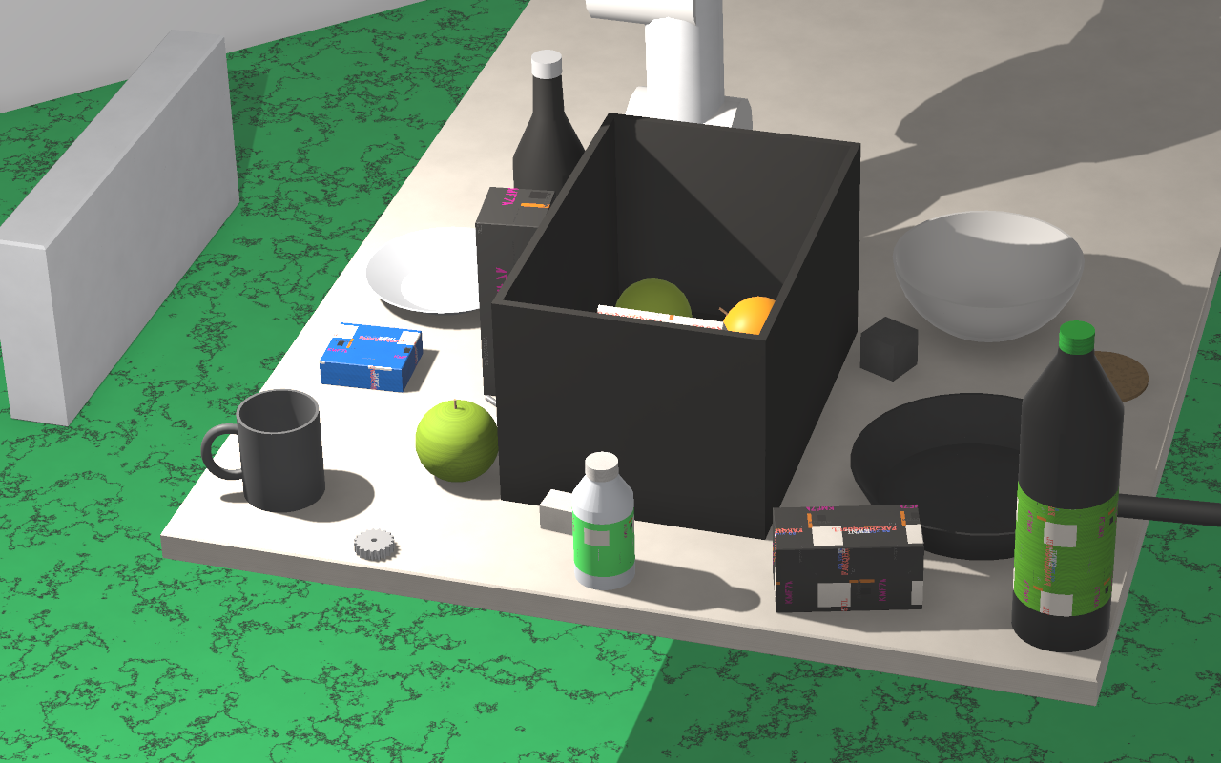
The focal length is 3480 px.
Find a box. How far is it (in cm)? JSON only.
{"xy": [371, 357], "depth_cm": 348.3}
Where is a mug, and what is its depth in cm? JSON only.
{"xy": [275, 450], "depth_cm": 326.7}
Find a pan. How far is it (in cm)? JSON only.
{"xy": [970, 474], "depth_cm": 332.6}
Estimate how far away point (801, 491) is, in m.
3.31
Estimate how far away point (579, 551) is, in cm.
317.9
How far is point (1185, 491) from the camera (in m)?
4.65
